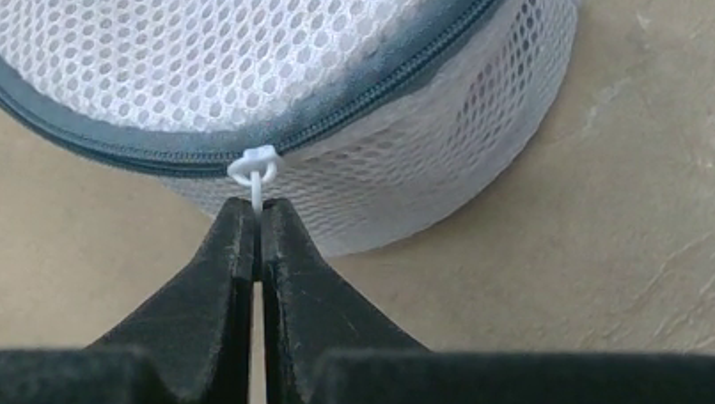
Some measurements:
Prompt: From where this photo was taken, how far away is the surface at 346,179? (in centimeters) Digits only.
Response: 18.6

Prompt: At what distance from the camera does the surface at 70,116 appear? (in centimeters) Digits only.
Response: 15.1

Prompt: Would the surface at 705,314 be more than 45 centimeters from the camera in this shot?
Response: no

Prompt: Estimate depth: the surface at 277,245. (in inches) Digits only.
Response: 4.5

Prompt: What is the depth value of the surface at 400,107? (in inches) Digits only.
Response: 6.0

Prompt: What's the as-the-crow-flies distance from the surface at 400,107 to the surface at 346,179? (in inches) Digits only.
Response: 1.5

